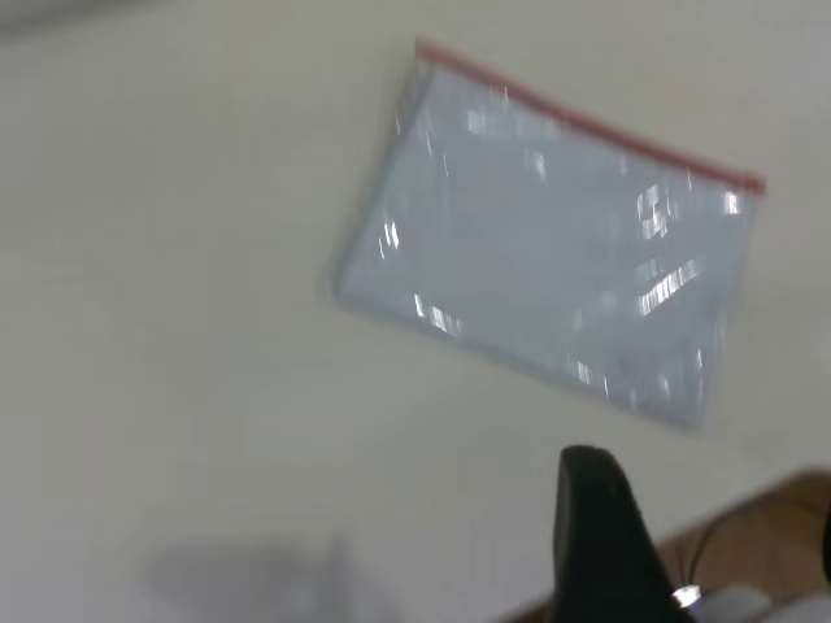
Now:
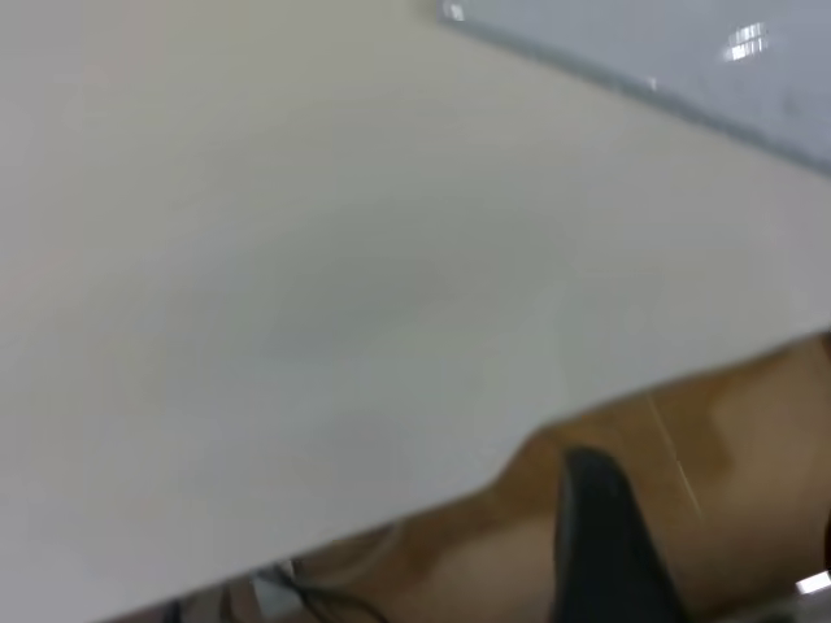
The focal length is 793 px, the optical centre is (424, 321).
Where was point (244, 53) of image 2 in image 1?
[162, 367]
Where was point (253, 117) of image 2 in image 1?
[177, 429]
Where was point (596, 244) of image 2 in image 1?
[484, 517]
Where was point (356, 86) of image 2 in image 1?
[269, 389]
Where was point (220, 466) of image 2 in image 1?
out of view
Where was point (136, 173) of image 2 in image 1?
[71, 498]
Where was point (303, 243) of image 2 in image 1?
[235, 548]
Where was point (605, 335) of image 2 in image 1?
[497, 600]
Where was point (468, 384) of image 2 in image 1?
out of view
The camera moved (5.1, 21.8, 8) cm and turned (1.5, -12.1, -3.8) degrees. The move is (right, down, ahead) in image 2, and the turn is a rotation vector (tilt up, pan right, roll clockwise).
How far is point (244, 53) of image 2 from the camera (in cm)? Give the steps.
Same point in image 1: (162, 367)
Lens distortion: small
Without the rotation = (162, 367) rotated by (-1.5, 12.1, 3.8) degrees = (335, 374)
Disparity in y = 374 - 53 = 321 px
Pixels from centre = 374 - 321 = 53 px
Depth = (focal length * move down - pixels from centre * move ahead) / disparity = (793 * 21.8 - 53 * 8) / 321 = (17287.4 - 424) / 321 = 16863.4 / 321 = 52.5 cm
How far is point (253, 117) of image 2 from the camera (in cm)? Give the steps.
Same point in image 1: (177, 429)
Lens distortion: small
Without the rotation = (177, 429) rotated by (-1.5, 12.1, 3.8) degrees = (344, 435)
Disparity in y = 435 - 117 = 318 px
Pixels from centre = 435 - 321 = 114 px
Depth = (focal length * move down - pixels from centre * move ahead) / disparity = (793 * 21.8 - 114 * 8) / 318 = (17287.4 - 912) / 318 = 16375.4 / 318 = 51.5 cm
